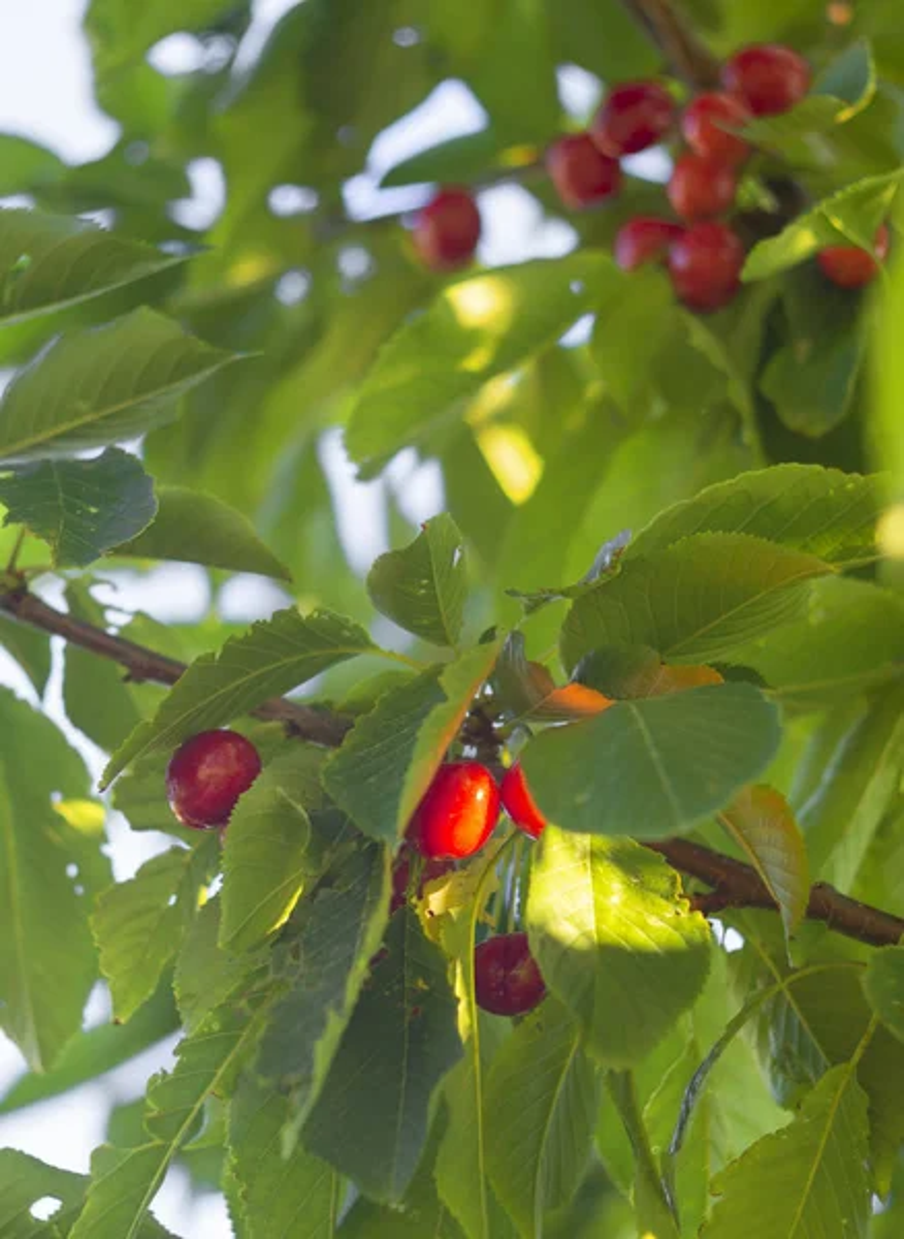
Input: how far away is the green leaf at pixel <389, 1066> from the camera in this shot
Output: 17.9 inches
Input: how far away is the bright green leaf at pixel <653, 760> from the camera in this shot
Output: 16.6 inches
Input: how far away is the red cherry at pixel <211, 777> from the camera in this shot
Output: 20.0 inches
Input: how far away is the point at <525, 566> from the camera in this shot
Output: 29.1 inches
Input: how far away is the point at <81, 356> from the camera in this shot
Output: 21.4 inches
